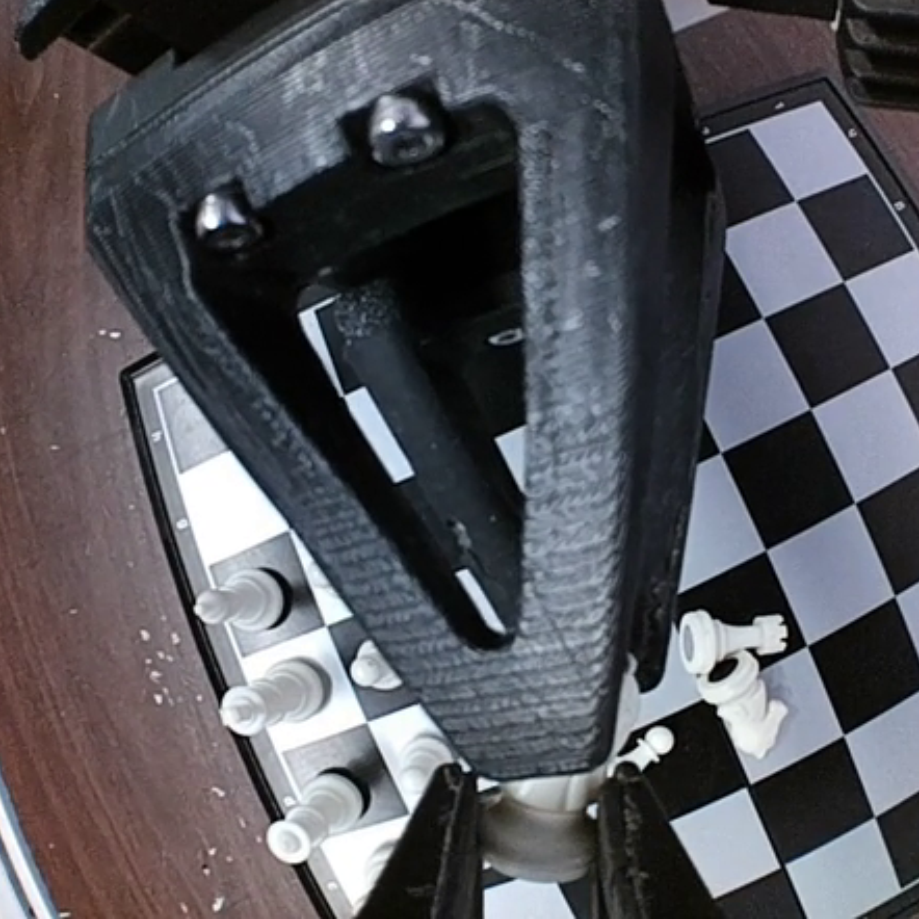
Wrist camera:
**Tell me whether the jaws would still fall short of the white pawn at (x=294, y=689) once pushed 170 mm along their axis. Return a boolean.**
false

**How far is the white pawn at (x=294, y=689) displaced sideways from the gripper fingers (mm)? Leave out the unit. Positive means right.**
-69

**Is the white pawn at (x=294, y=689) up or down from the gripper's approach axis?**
down

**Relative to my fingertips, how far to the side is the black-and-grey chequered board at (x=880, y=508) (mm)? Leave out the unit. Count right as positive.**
104

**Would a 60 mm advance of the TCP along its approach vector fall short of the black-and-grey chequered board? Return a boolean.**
true

